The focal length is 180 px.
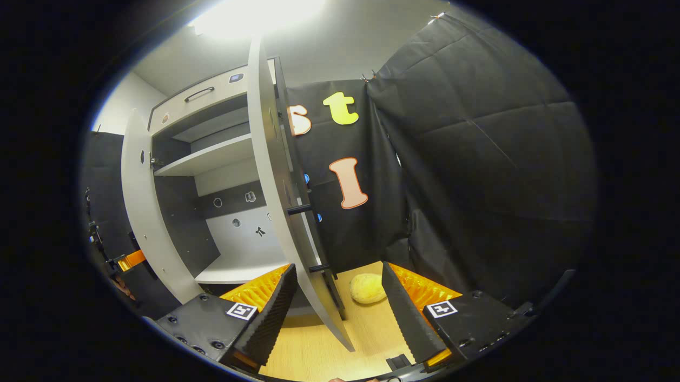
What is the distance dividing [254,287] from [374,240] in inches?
39.45

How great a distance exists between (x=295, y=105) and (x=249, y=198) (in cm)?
67.3

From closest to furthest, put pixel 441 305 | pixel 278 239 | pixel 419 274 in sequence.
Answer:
pixel 441 305 → pixel 278 239 → pixel 419 274

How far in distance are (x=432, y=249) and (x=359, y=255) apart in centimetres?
44.6

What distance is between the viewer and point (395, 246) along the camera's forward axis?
1.00m

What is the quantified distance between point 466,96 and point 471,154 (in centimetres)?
25.6

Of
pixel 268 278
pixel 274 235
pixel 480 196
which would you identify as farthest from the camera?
pixel 274 235

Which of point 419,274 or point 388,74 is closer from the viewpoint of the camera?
point 388,74

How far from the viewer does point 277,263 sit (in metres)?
0.60

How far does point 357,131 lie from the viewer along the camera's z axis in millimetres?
990

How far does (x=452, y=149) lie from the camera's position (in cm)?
58.8

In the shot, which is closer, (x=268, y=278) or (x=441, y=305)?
(x=441, y=305)

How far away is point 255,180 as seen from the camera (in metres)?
0.64

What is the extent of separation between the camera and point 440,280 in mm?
760

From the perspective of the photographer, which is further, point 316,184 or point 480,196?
point 316,184

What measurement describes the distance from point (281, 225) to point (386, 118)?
1011 millimetres

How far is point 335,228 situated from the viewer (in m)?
0.96

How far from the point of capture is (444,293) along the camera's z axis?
78mm

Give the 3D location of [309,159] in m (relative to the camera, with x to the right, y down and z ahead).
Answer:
(-0.167, -0.197, 0.918)

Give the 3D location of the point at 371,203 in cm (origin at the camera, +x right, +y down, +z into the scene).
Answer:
(19.0, 8.4, 101.4)

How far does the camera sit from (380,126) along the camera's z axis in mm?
1000

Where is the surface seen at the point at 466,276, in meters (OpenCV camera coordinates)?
(0.664, 0.504, 0.626)

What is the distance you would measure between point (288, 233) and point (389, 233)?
3.108 feet
